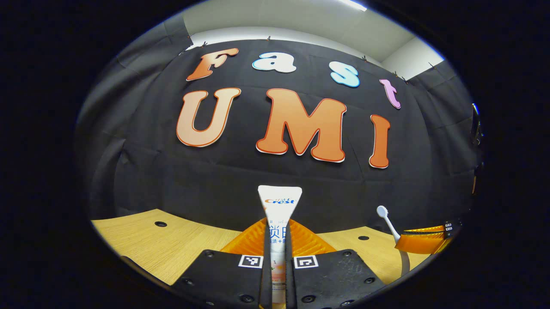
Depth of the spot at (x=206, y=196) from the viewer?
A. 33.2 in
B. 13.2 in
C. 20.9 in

C

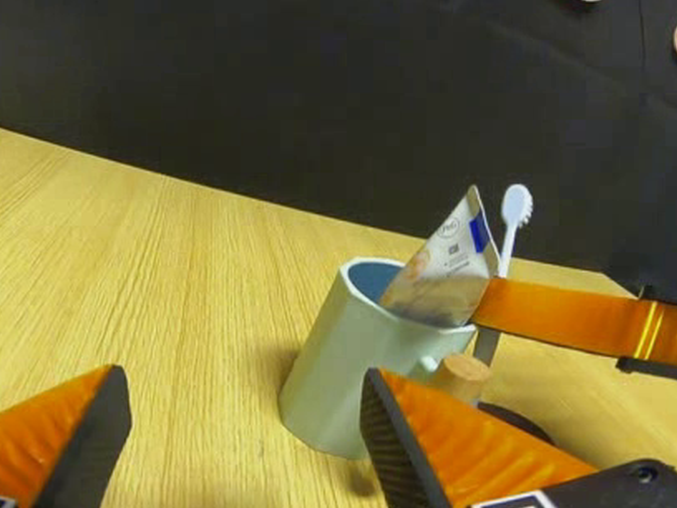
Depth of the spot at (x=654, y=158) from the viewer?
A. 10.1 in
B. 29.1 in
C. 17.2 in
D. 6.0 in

B

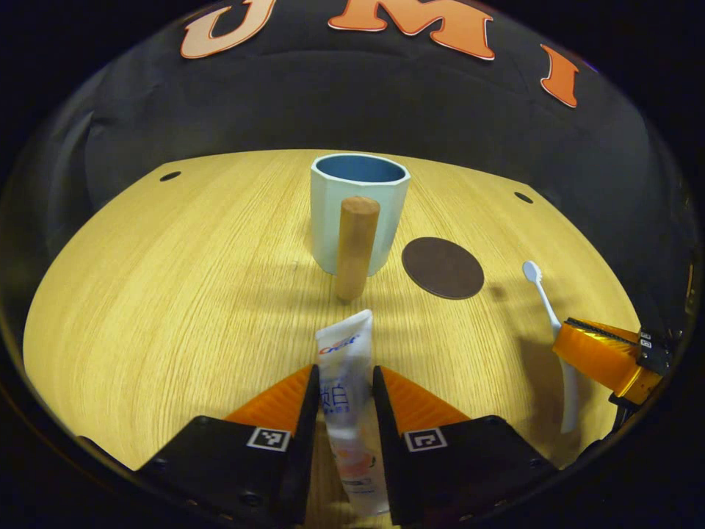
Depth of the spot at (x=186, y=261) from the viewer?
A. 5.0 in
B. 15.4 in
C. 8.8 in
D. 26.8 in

C

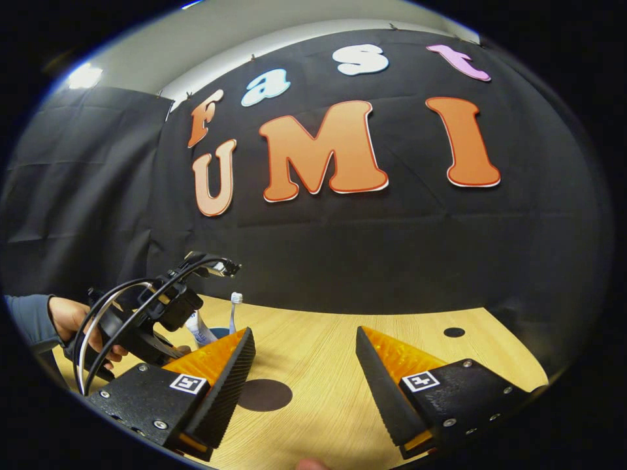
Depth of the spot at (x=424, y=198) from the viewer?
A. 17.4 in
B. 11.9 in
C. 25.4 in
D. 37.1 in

A

